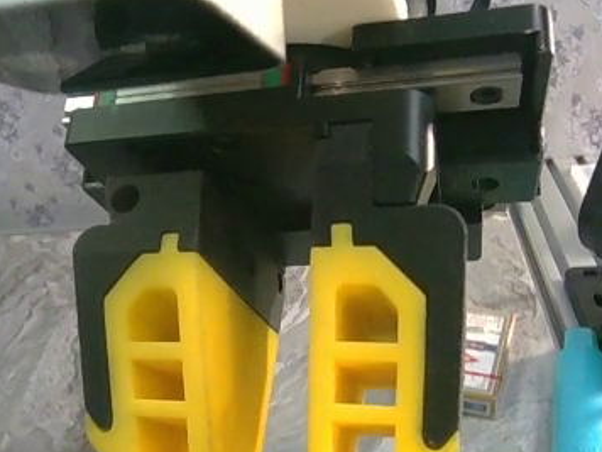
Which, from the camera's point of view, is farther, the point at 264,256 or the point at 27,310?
the point at 27,310

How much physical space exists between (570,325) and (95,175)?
419mm

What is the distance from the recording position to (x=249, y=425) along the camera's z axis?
0.452 feet

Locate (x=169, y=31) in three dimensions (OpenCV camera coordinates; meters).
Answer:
(-0.016, -0.023, 0.081)

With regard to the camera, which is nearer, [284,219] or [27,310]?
[284,219]

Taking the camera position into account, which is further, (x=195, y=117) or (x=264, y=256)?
(x=264, y=256)

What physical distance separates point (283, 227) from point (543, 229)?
484mm

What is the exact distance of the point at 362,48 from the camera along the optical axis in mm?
121

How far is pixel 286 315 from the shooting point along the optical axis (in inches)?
20.48

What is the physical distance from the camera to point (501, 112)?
0.133 meters

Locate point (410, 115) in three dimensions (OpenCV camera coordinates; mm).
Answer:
(18, -18, 114)

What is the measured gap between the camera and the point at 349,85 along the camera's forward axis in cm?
12.4

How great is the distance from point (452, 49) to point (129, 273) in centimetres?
7.0

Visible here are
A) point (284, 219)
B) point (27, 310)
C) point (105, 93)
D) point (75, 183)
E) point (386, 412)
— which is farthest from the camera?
point (75, 183)

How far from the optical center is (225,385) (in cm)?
12.6

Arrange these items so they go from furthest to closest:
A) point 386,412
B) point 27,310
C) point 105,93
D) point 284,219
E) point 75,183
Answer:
point 75,183, point 27,310, point 284,219, point 105,93, point 386,412

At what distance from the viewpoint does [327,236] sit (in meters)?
0.113

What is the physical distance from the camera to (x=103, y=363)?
12.1cm

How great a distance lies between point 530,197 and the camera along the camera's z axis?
14.6cm

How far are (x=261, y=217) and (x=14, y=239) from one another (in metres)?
0.613

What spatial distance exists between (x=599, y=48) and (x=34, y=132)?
0.591 m

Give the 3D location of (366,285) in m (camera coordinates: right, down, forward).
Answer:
(0.011, 0.010, 0.111)

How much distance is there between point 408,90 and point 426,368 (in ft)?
0.153
